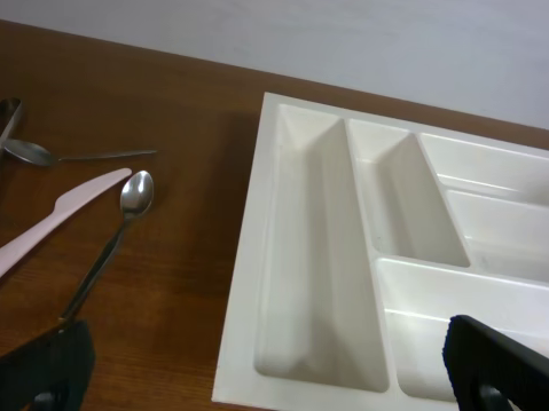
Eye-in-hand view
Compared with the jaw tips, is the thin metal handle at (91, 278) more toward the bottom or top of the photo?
The thin metal handle at (91, 278) is closer to the top edge than the jaw tips.
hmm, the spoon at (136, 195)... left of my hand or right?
For the spoon at (136, 195), it's left.
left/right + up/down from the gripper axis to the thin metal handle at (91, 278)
Move the gripper 12.6 cm to the left and 8.7 cm down.
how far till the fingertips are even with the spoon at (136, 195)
Close to 20.9 cm.
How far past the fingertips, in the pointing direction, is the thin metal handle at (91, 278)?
13.8 cm.
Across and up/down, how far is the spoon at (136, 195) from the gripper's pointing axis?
The alignment correction needed for the spoon at (136, 195) in the gripper frame is 11.1 cm to the left and 5.5 cm down.
